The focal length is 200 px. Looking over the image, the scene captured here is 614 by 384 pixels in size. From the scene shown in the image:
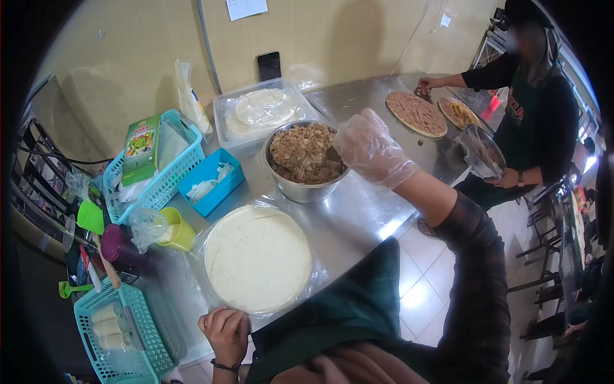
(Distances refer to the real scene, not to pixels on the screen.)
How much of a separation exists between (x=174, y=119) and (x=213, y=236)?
34.8 cm

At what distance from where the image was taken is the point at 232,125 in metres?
0.485

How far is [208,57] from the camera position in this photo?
1.295 ft

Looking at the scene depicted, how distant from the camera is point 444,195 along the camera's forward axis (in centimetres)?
21.9

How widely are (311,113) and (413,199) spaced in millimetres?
360

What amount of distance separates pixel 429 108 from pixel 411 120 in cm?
17.6

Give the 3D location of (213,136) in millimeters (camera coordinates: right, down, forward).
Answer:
(-290, -190, 512)

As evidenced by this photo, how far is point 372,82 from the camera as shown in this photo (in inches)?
32.07

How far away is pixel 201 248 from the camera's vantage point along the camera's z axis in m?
0.355

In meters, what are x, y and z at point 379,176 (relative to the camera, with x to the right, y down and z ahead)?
(0.092, -0.031, 0.251)

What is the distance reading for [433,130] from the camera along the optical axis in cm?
60.3

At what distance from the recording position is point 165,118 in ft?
1.361

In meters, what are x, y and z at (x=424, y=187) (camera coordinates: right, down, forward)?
(0.149, -0.017, 0.226)

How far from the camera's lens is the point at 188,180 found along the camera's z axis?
40.4 cm

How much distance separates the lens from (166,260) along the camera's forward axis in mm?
337
